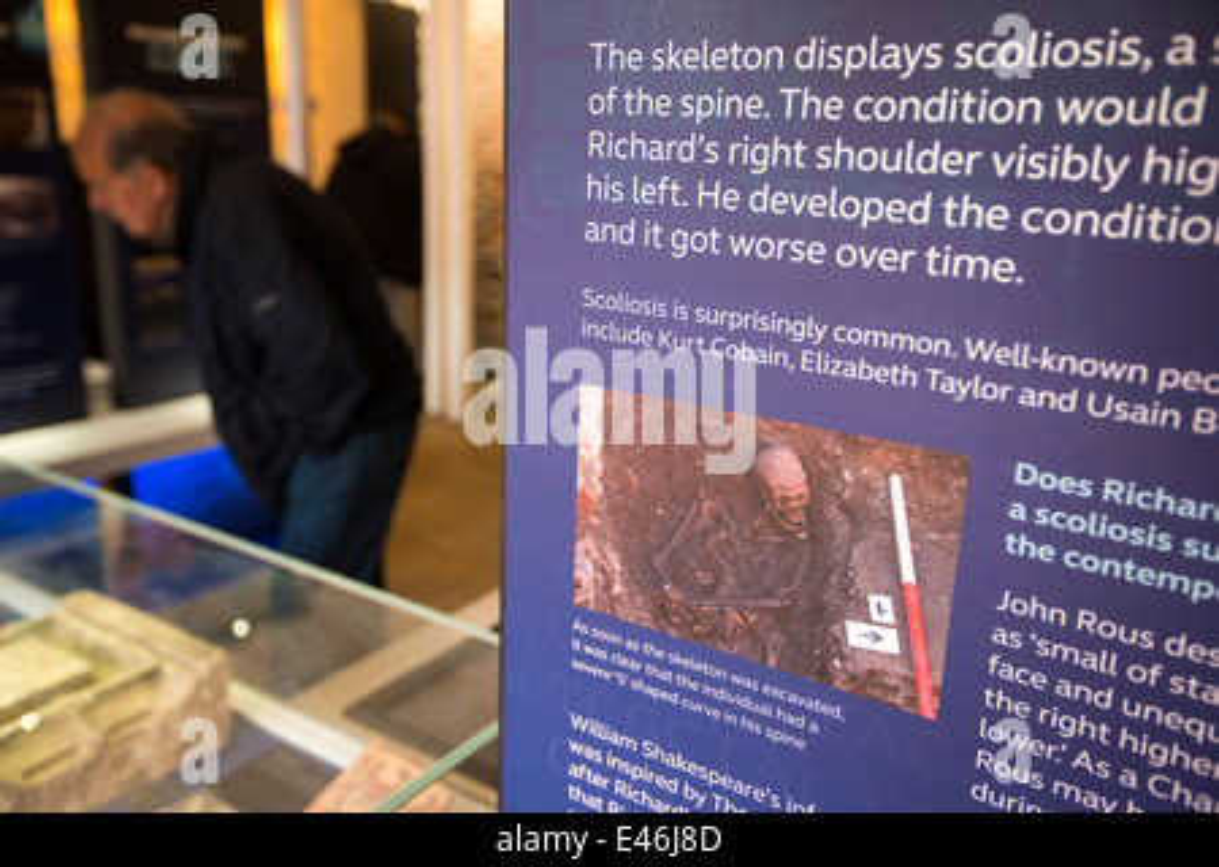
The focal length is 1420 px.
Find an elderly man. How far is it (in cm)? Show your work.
Position in the image: (269, 323)
Edge pixels: (134, 90), (377, 583)
Apparent size = sqrt((377 - 134)**2 + (583 - 90)**2) = 550 px
Real size ~ 115.0 cm
Distance from the camera = focal length * real size / apparent size = 1420 * 115.0 / 550 = 296.9 cm
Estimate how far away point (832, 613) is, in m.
1.40
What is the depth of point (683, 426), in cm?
143.4
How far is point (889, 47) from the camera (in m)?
1.29
